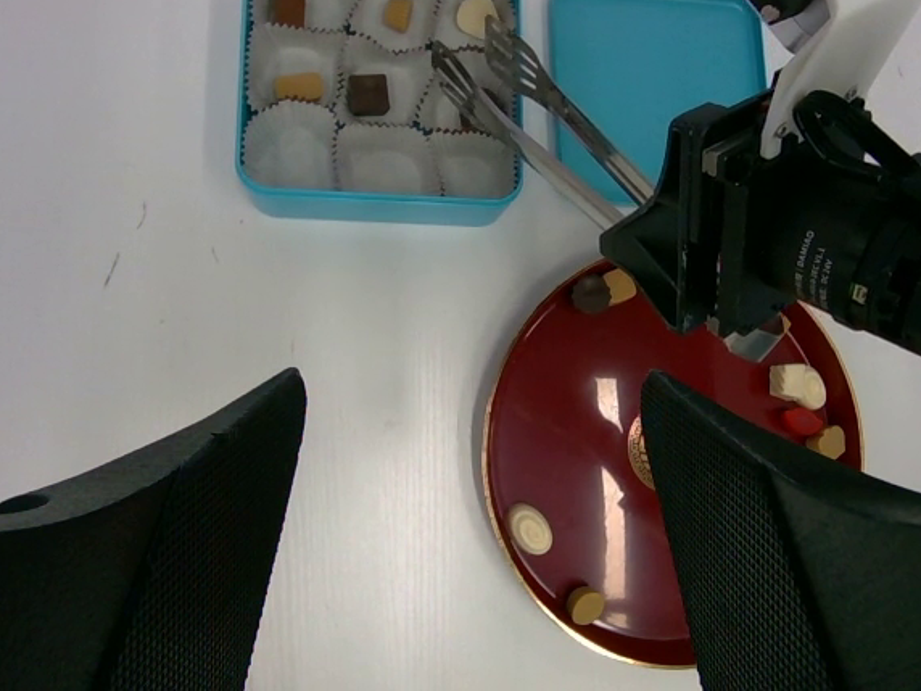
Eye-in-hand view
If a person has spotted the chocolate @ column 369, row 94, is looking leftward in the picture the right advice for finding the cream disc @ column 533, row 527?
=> no
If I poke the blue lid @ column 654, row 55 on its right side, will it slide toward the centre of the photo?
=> yes
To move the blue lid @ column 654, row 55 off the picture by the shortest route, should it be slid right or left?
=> right
